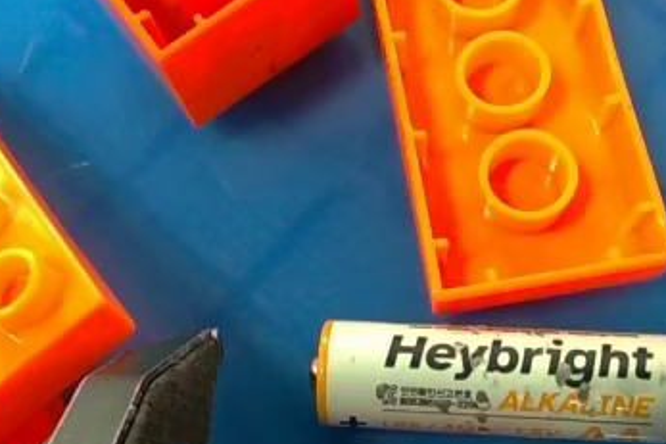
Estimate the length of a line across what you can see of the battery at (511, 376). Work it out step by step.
Real size ≈ 1.3 cm
Opposite edges: (509, 435), (513, 331)
Size in pixels = √((513 - 509)² + (435 - 331)²) = 104 px
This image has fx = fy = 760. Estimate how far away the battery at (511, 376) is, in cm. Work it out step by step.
Distance = focal length · real size / size in pixels = 760 · 1.3 / 104 = 9.5 cm
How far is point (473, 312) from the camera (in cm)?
10.7
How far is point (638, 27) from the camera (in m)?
0.117
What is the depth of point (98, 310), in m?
0.093
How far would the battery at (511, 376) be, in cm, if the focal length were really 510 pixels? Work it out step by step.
Distance = focal length · real size / size in pixels = 510 · 1.3 / 104 = 6.4 cm
